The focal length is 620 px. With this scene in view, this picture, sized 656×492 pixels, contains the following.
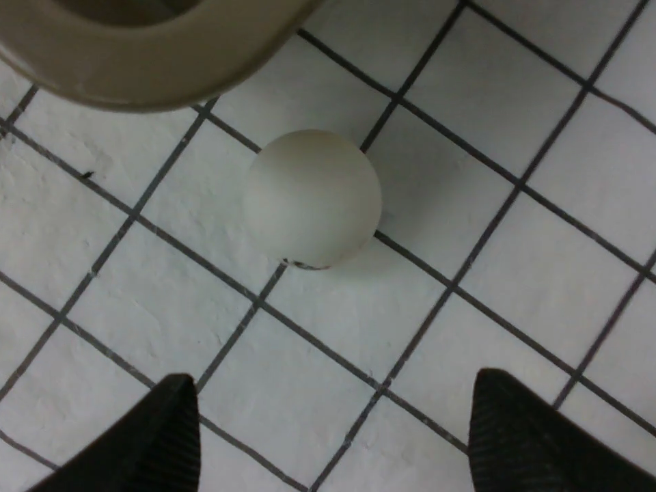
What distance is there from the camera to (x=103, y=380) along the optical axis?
0.626ft

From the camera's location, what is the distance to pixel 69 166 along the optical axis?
0.635 feet

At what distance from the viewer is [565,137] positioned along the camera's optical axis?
8.01 inches

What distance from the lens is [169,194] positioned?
7.68 inches

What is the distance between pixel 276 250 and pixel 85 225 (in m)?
0.06

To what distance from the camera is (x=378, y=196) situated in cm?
17.2

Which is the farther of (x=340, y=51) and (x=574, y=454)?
(x=340, y=51)

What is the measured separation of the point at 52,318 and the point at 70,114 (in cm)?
6.4

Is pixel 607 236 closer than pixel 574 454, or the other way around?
pixel 574 454

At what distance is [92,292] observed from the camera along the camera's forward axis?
0.630 ft

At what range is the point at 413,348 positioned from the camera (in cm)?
19.7

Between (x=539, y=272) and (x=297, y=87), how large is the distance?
0.10m

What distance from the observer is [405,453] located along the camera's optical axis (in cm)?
19.6

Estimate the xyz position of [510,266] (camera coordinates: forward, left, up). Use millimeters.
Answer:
(200, -58, -7)

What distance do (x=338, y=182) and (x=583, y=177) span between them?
0.292 ft

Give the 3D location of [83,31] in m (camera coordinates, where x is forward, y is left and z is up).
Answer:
(0.109, 0.043, 0.038)

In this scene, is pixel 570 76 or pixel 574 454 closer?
pixel 574 454

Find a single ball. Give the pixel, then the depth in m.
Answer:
(313, 197), 0.165 m
